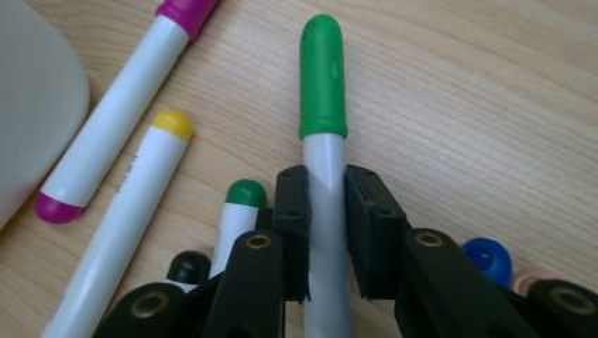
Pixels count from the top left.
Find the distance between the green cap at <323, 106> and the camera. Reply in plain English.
It's roughly 88 mm from the lens.
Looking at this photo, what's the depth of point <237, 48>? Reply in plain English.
Roughly 133 mm.
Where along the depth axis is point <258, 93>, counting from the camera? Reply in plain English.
It's roughly 128 mm from the lens.
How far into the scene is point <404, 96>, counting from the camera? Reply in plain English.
124 mm.
